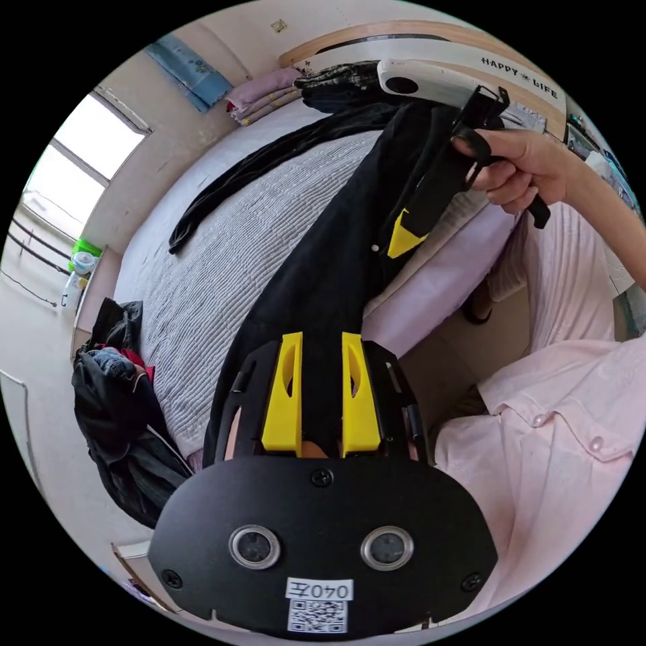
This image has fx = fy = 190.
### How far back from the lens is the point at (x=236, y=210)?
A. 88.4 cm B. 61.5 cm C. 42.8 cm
C. 42.8 cm

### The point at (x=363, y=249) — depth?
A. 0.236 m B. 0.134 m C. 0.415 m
A. 0.236 m

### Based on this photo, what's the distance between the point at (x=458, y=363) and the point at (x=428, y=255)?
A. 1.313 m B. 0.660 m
B. 0.660 m

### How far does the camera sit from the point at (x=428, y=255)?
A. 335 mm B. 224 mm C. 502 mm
B. 224 mm

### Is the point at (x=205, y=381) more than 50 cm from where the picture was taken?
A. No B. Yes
A. No

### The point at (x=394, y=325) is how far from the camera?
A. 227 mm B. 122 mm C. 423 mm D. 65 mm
A. 227 mm

